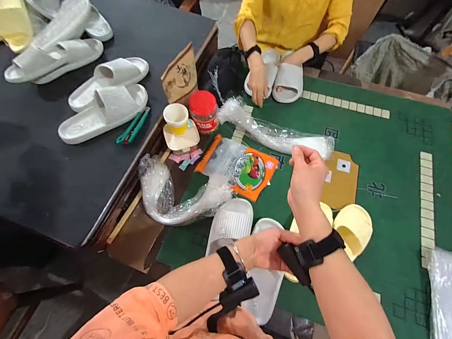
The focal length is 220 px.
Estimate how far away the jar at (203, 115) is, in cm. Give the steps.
Opposite edges: (203, 90), (205, 134)
Physical span ≈ 15.3 cm
Span in the image = √((205 - 203)² + (134 - 90)²) = 44 px
Depth = focal length · physical span / span in the image = 220 · 15.3 / 44 = 76.5 cm
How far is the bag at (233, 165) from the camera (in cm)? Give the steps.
Opposite edges: (205, 151), (269, 184)
Physical span ≈ 25.0 cm
Span in the image = √((269 - 205)² + (184 - 151)²) = 72 px
Depth = focal length · physical span / span in the image = 220 · 25.0 / 72 = 76.4 cm
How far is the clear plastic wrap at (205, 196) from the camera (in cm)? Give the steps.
Opposite edges: (138, 168), (232, 195)
Physical span ≈ 30.8 cm
Span in the image = √((232 - 138)² + (195 - 168)²) = 98 px
Depth = focal length · physical span / span in the image = 220 · 30.8 / 98 = 69.1 cm
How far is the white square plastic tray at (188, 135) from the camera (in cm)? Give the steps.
Opposite edges: (165, 139), (198, 132)
Physical span ≈ 11.7 cm
Span in the image = √((198 - 165)² + (139 - 132)²) = 34 px
Depth = focal length · physical span / span in the image = 220 · 11.7 / 34 = 75.7 cm
